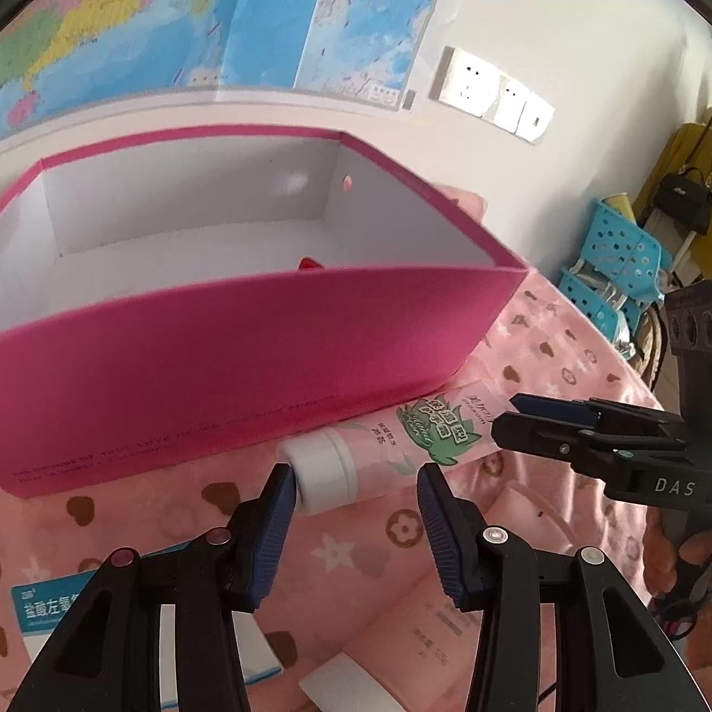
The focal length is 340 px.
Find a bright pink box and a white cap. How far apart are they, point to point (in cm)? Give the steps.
Bright pink box: at (126, 317), depth ≈ 7.6 cm
White cap: at (321, 460), depth ≈ 12.0 cm
Offset in the image plane ≈ 6.8 cm
Depth offset = 12.0 − 7.6 = 4.4 cm
Total distance = √(offset in the image plane² + depth offset²) = √(6.8² + 4.4²) = 8.1 cm
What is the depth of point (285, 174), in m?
0.27
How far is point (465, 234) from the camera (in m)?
0.18
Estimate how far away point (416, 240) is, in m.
0.22
